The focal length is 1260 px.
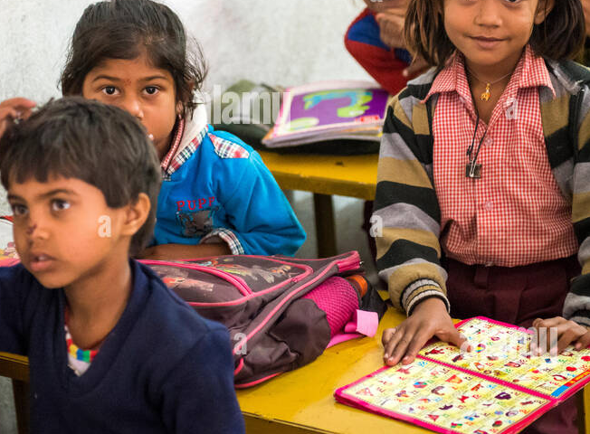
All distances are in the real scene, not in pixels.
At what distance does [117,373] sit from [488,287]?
0.82 metres

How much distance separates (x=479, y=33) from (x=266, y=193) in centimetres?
53

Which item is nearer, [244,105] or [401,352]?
[401,352]

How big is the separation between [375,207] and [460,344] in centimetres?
36

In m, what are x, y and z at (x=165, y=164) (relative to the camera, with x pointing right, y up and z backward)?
(-0.25, 0.10, -2.37)

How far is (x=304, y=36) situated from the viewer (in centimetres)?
371

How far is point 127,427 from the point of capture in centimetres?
168

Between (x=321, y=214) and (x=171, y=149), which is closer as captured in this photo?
(x=171, y=149)

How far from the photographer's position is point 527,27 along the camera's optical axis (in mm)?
2157

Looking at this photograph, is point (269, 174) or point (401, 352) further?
point (269, 174)

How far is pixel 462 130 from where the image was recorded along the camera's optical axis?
7.30 feet

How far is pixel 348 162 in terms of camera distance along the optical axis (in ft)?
9.68

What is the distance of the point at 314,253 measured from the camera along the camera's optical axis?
12.1ft

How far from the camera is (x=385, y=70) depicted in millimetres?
3142

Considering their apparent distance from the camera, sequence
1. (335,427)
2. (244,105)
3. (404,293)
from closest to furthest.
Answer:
1. (335,427)
2. (404,293)
3. (244,105)

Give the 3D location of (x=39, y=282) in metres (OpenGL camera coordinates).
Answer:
(-0.36, -0.09, -1.76)

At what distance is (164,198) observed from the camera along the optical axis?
2.41 meters

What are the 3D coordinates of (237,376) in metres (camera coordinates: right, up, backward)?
(-0.09, -0.24, -1.90)

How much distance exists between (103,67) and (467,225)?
708 millimetres

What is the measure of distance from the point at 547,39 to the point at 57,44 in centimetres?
118

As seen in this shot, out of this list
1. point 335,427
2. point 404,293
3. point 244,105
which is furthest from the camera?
point 244,105

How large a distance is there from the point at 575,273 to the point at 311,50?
1700 mm

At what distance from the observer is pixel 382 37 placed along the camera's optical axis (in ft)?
10.1
